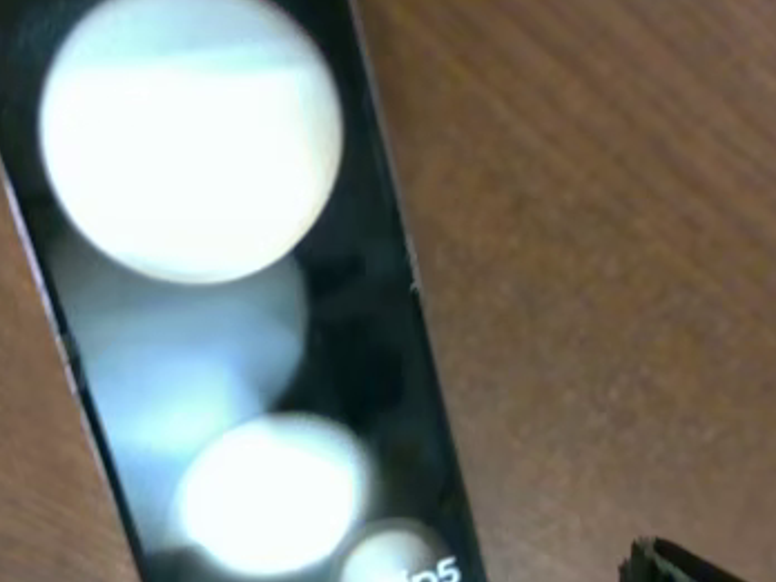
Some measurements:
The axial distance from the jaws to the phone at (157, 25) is 8.0 cm.
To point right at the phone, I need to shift 2.6 cm left and 6.1 cm up.
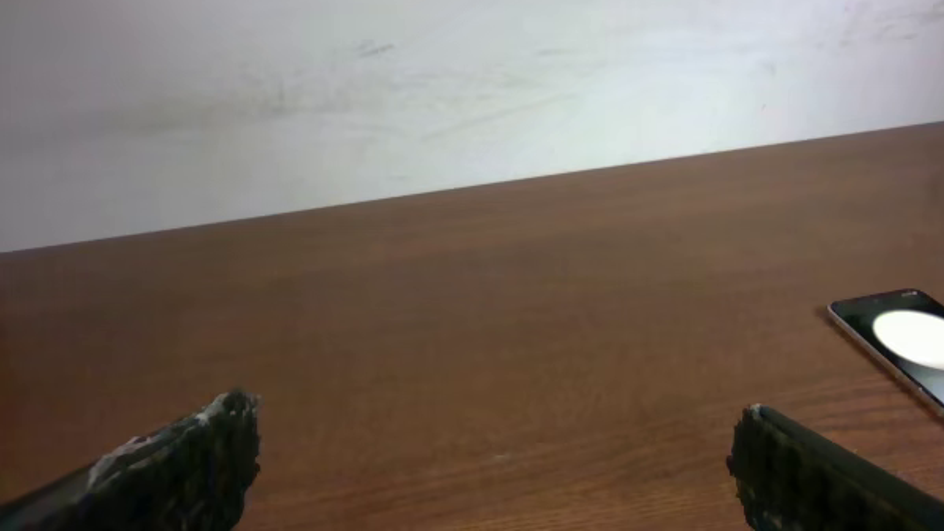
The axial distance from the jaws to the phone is 19.4 cm.
